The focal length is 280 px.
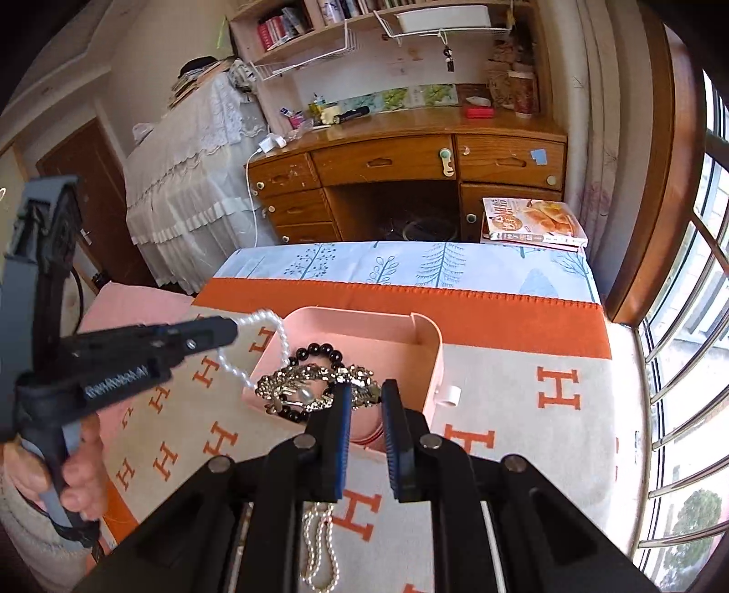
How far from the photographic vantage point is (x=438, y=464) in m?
0.068

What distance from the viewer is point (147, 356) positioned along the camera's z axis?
92 millimetres

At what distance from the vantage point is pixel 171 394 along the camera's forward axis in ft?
1.103

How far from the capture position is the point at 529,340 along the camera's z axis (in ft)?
0.841

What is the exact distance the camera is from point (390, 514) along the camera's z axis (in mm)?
188

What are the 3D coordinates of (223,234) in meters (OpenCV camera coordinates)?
(-0.703, -0.397, 1.214)

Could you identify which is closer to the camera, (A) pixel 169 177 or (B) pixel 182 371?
(B) pixel 182 371

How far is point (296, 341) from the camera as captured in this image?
0.319m

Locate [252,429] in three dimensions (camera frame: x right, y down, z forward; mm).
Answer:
(-125, 127, 272)

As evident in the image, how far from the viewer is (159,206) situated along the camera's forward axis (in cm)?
123.6

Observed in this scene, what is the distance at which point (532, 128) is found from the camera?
1.789 feet

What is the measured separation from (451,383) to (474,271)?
0.164 m

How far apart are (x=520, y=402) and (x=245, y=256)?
21.49 inches

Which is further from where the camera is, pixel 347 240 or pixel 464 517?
pixel 347 240

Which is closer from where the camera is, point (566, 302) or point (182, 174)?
point (566, 302)

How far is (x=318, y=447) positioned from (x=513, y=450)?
198 millimetres

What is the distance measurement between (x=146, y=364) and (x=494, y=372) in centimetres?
27.0
